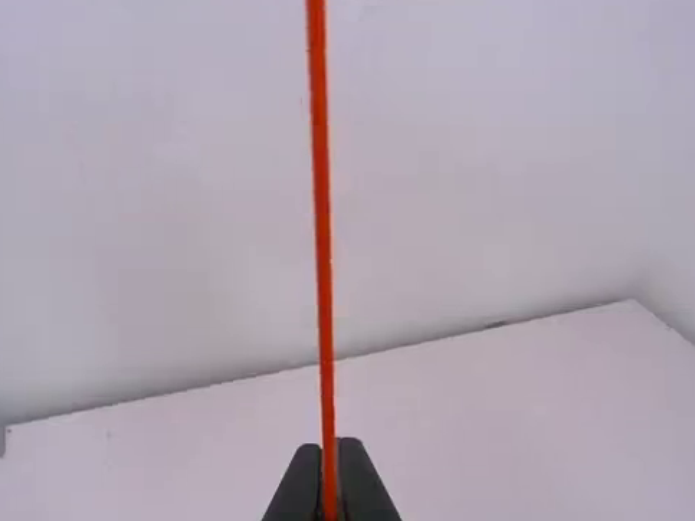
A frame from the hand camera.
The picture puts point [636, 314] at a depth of 30 in.
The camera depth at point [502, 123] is 22 in.
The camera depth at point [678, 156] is 27 in.
